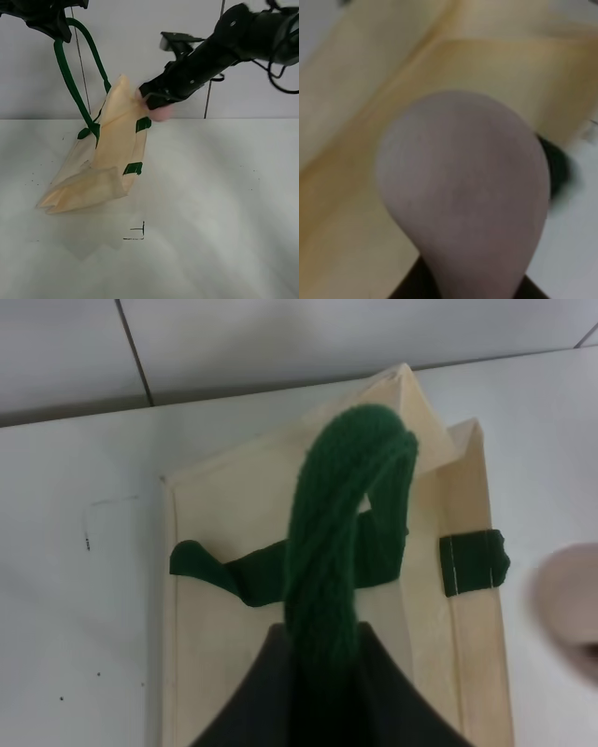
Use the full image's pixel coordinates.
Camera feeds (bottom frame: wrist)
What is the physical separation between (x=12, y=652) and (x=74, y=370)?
22.8 cm

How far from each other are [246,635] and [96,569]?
0.435 ft

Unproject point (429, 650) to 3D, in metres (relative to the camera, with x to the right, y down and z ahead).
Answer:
(0.100, 0.100, 0.453)

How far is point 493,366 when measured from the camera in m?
0.535

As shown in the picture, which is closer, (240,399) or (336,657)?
(336,657)

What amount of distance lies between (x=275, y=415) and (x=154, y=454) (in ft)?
0.359

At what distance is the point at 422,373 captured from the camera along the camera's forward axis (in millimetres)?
527

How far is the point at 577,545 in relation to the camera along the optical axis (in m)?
0.500

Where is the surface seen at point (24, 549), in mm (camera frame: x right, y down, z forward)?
(-222, 18, 454)

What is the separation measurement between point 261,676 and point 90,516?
1.361 ft

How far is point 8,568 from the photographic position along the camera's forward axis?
1.474ft

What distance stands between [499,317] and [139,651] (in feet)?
1.329

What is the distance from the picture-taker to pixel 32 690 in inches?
16.88

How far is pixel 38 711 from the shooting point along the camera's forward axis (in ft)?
1.395

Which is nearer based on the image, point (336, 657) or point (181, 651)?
point (336, 657)

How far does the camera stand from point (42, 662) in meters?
0.434

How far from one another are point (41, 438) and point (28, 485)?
0.041 metres

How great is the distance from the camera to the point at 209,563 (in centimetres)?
45.0

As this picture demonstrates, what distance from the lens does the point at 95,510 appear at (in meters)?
0.467

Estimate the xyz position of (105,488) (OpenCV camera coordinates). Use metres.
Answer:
(-0.165, -0.031, 0.472)

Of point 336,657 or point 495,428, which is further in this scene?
point 495,428
